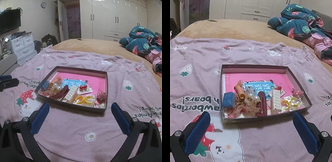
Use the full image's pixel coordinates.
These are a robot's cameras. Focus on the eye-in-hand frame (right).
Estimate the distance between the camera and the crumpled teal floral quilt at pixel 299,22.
38.3 inches.
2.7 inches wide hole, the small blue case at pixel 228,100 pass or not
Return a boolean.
True
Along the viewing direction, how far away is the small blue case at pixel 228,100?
10.8 inches.
